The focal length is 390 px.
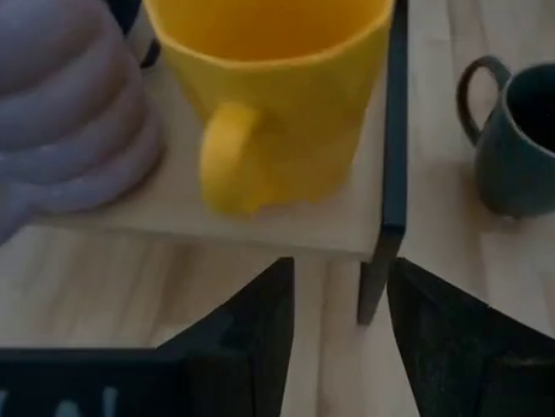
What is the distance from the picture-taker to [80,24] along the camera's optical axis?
0.481 ft

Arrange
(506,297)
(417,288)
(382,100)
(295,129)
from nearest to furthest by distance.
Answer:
1. (417,288)
2. (295,129)
3. (382,100)
4. (506,297)

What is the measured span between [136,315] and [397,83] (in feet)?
0.898

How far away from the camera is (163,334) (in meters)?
0.324

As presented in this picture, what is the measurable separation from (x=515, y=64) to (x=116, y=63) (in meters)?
0.452

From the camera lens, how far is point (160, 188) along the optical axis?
21.9 cm

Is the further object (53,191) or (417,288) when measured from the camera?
(53,191)

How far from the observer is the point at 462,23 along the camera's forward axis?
47.7 cm

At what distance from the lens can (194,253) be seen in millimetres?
358

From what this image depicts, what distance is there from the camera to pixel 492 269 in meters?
0.321

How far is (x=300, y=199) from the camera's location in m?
0.198

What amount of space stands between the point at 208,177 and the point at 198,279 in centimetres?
23.2

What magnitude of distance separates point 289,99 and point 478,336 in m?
0.094

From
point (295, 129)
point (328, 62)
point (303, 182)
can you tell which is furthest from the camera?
point (303, 182)

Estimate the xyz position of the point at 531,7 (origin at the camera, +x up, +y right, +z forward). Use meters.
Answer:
(0.264, 0.333, 0.480)

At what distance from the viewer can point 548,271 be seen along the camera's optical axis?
0.315 metres

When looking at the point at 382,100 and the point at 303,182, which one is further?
the point at 382,100

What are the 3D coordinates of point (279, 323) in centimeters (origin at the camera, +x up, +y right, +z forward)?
(-2.3, 0.1, 7.8)

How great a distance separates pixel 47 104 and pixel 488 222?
34.2 centimetres

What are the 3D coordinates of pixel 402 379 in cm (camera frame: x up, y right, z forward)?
(-12.9, 9.5, 28.7)

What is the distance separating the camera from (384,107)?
23.0 cm

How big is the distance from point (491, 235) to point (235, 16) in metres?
0.289
